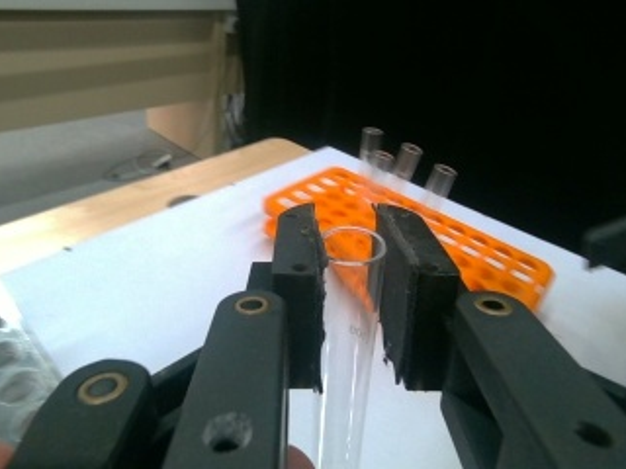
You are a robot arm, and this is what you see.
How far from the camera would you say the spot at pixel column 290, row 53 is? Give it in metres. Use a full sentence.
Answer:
The distance between the lens and the spot at pixel column 290, row 53 is 1.40 m.
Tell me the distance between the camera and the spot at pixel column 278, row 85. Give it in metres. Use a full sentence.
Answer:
Measured from the camera, the spot at pixel column 278, row 85 is 1.45 m away.
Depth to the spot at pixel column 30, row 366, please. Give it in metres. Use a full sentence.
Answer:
The camera sees the spot at pixel column 30, row 366 at a depth of 0.20 m.
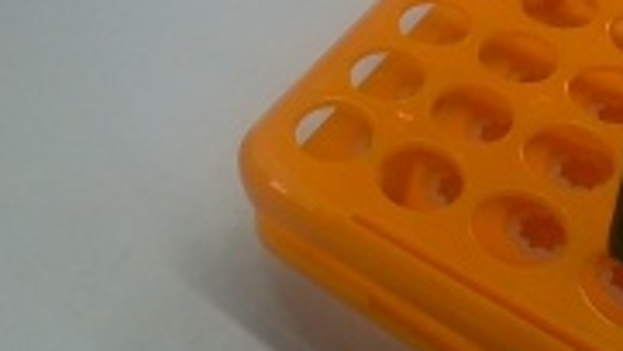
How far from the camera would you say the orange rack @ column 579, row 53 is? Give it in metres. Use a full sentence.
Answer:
The distance between the lens and the orange rack @ column 579, row 53 is 0.19 m.
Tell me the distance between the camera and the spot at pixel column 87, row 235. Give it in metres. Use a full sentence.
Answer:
Measured from the camera, the spot at pixel column 87, row 235 is 0.22 m away.
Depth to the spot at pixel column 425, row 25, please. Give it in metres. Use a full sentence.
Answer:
The camera sees the spot at pixel column 425, row 25 at a depth of 0.20 m.
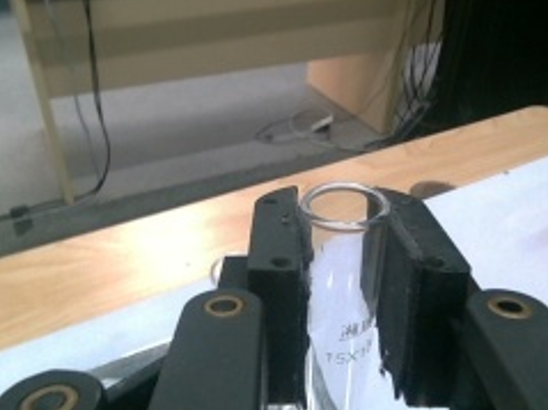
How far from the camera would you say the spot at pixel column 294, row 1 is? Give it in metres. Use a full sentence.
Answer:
The distance between the lens and the spot at pixel column 294, row 1 is 1.51 m.
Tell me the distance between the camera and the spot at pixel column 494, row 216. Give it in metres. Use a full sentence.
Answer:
Measured from the camera, the spot at pixel column 494, row 216 is 0.35 m away.
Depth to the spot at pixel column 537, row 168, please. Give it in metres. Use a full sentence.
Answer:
The camera sees the spot at pixel column 537, row 168 at a depth of 0.41 m.
